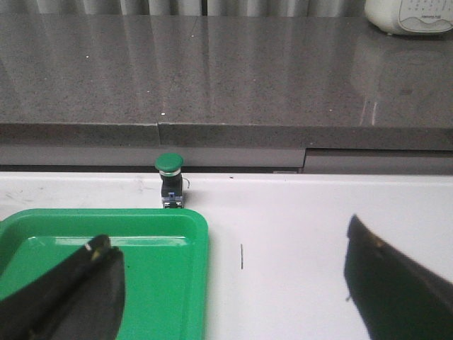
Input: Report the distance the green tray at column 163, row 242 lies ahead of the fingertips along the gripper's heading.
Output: 28.6 cm.
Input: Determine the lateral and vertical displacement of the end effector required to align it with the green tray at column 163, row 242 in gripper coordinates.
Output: Left 8.4 cm, down 18.4 cm.
